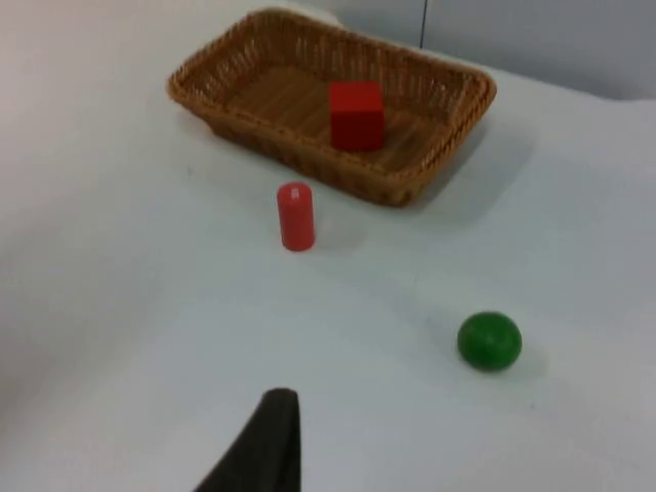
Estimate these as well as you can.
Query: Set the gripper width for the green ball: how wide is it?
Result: 44mm
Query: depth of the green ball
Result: 437mm
